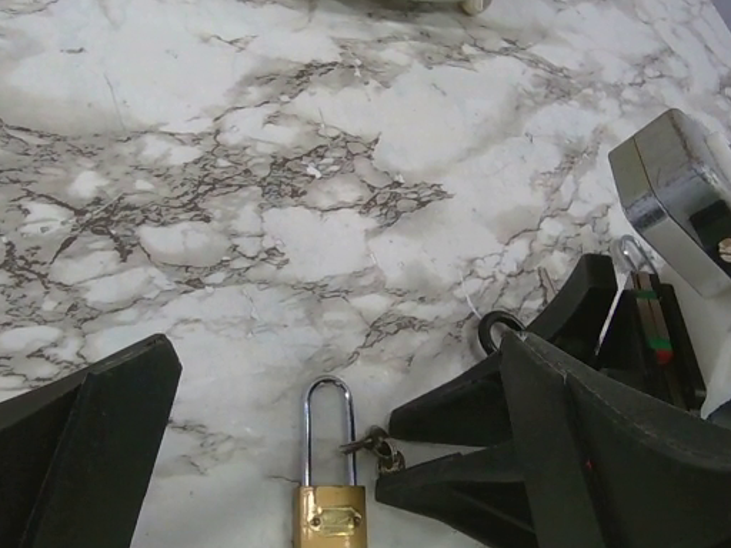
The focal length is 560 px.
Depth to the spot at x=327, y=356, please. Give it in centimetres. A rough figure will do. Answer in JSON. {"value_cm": 26}
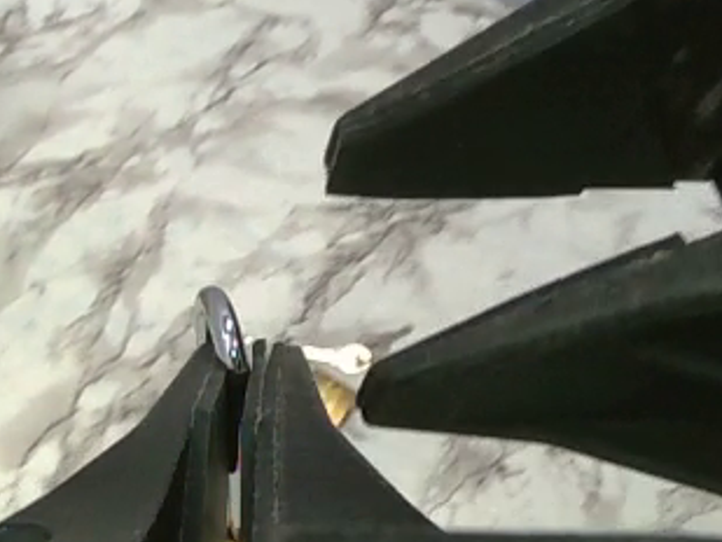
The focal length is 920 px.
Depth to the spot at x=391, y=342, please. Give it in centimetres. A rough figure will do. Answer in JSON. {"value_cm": 49}
